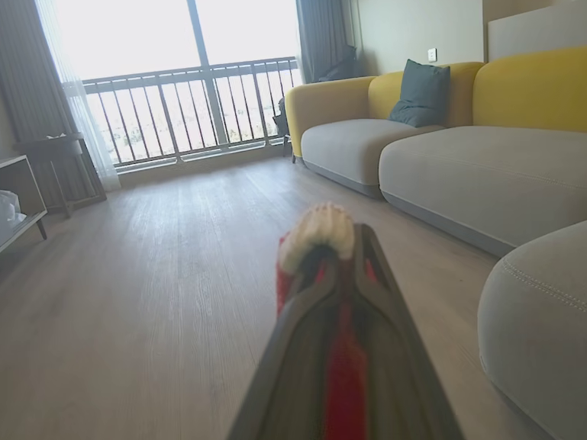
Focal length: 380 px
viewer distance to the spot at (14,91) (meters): 2.76
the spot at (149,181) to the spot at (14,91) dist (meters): 1.07
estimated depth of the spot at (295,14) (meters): 3.24
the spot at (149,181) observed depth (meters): 3.34
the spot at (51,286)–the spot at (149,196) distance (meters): 1.29
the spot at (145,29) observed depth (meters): 3.08
